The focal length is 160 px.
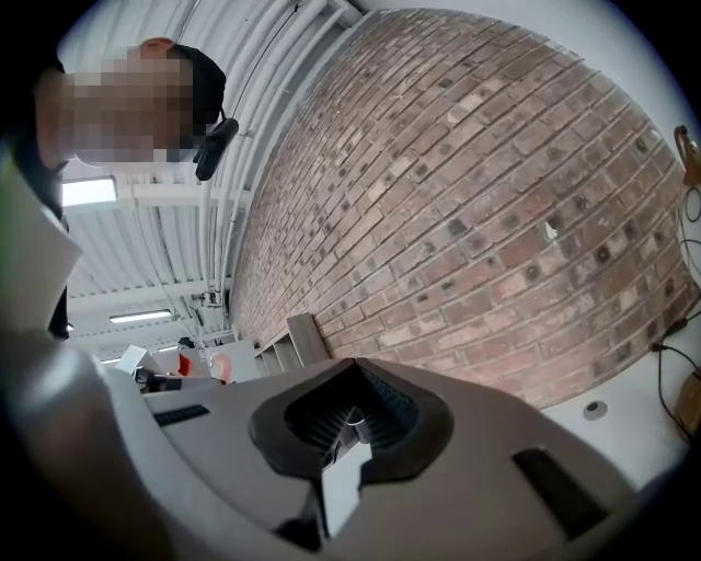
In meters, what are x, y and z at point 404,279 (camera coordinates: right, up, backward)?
(0.144, -0.003, -0.453)

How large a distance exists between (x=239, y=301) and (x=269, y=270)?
155.3 centimetres

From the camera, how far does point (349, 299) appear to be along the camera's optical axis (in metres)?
0.60

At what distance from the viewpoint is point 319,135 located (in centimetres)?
63.5

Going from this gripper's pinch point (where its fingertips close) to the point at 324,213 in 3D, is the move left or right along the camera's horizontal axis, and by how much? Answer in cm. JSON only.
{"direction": "left", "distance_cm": 11.0}

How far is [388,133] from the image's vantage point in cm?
41.7

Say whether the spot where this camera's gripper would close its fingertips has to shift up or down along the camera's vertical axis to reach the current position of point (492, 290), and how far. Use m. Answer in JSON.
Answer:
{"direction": "up", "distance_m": 0.026}

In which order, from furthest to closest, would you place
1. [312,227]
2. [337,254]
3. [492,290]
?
[312,227] → [337,254] → [492,290]

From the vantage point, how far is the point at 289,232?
86.4 centimetres

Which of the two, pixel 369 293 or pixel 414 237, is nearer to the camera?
pixel 414 237

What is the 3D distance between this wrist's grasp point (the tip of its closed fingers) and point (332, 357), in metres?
0.70

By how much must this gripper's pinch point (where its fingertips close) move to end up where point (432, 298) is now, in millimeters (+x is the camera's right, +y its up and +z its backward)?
(211, 2, -298)

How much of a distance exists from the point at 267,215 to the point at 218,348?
1361 mm

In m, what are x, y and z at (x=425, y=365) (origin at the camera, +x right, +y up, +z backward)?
(0.210, -0.251, -0.429)

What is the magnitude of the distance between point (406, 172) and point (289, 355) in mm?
971

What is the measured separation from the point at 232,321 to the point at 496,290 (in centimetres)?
416.3

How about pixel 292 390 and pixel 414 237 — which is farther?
pixel 414 237

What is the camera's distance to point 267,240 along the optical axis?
1104 millimetres

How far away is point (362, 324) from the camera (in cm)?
57.9

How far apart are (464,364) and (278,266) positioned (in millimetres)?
1044

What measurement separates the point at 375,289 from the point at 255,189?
1487mm

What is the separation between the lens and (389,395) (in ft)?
0.23

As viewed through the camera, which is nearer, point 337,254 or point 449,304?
point 449,304

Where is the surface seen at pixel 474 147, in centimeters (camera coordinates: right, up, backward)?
(28.8, 31.2, -27.7)

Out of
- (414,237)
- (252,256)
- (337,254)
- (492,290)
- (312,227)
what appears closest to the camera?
(492,290)

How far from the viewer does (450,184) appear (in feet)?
1.10

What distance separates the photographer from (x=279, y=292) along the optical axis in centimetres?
103.8
